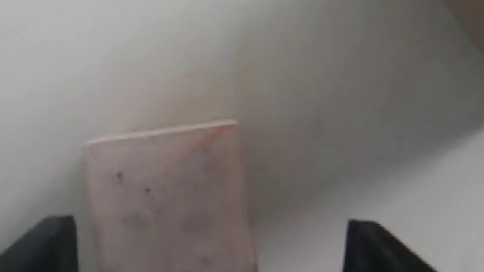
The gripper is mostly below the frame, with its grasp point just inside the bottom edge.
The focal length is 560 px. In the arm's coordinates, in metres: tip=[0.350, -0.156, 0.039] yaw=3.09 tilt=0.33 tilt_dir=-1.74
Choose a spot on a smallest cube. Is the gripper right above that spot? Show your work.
Smallest cube: pixel (168, 187)
Where the gripper would land: (213, 233)
Offset right in the image ≈ -0.011 m
Offset up in the image ≈ 0.011 m
Image right, in the arm's axes = (cos(yaw), sin(yaw)) = (cos(3.09), sin(3.09)) = (-0.999, 0.052)
Image up, in the arm's axes = (-sin(yaw), cos(yaw)) = (-0.052, -0.999)
Move = offset right * image right + offset up * image up = -0.011 * (-0.999, 0.052) + 0.011 * (-0.052, -0.999) = (0.010, -0.012) m
Goal = tip + move = (0.350, -0.156) + (0.010, -0.012) = (0.360, -0.168) m
Distance to move = sqrt(0.010^2 + (-0.012)^2) = 0.016 m
Lined up (within 0.02 m)? 0.016 < 0.02, so yes
